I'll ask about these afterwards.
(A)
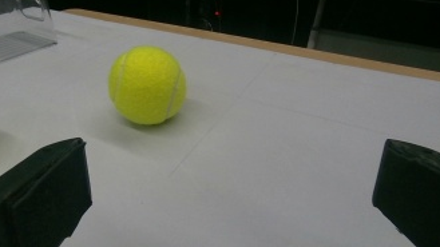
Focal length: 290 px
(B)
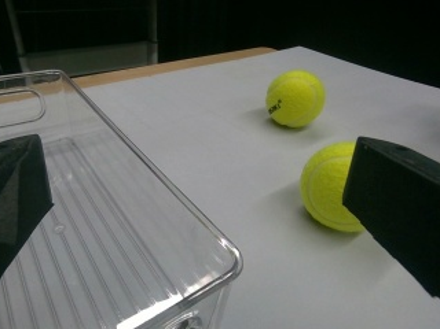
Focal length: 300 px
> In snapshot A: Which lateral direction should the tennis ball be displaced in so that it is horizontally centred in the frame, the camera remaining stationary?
right
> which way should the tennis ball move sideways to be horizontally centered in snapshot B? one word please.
left
